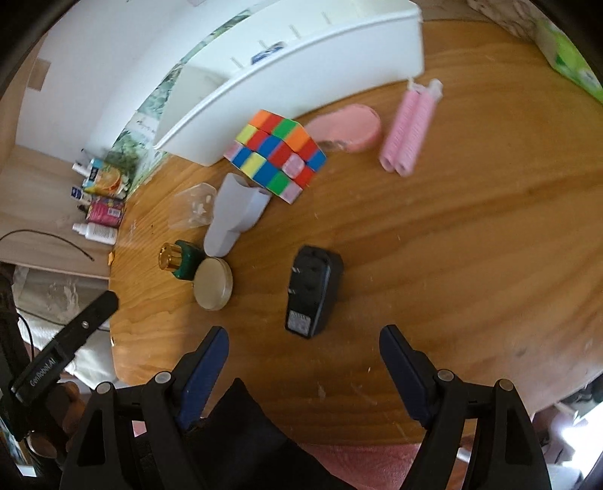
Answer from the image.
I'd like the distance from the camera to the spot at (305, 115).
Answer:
That's 210 mm.
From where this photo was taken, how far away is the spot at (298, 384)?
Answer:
Roughly 175 mm.
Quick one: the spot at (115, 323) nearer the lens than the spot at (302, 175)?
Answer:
no
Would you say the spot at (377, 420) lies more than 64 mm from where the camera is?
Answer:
yes
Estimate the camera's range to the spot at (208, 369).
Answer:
86 mm or so.
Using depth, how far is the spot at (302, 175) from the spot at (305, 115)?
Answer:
It comes to 88 mm.
